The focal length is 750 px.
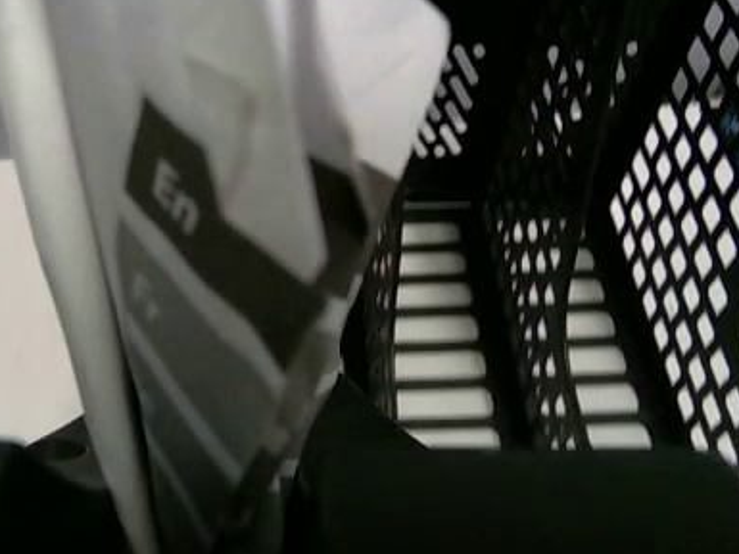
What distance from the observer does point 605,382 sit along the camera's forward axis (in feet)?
1.448

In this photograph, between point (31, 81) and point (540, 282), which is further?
point (540, 282)

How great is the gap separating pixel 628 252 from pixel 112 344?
43.7 cm

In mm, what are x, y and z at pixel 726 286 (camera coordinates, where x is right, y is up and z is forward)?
(166, -4, 371)

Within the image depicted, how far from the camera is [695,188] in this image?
0.406 metres

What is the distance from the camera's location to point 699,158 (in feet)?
1.266

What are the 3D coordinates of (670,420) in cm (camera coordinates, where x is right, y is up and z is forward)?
(15.9, -7.6, 42.3)

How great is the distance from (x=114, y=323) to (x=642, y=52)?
1.295 feet

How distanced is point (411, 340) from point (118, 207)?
0.392 m

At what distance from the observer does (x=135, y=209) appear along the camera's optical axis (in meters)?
0.061

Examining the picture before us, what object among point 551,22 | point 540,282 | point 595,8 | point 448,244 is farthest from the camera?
point 448,244

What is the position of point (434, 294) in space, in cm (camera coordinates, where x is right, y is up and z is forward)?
(3.9, -1.0, 46.7)

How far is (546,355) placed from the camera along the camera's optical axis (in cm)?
39.0

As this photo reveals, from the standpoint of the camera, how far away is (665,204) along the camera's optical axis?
0.419 m

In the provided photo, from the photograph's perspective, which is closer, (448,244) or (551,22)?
(551,22)

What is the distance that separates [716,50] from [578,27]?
0.083m

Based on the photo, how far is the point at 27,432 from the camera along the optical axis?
402mm

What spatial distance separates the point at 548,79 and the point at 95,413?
0.327 metres

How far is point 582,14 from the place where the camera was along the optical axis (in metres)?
0.318

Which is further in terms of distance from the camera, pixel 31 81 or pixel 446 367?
pixel 446 367

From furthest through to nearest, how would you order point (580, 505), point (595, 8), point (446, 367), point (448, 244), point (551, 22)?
point (448, 244) > point (446, 367) > point (551, 22) > point (595, 8) > point (580, 505)

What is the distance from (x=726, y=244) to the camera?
38.9 centimetres
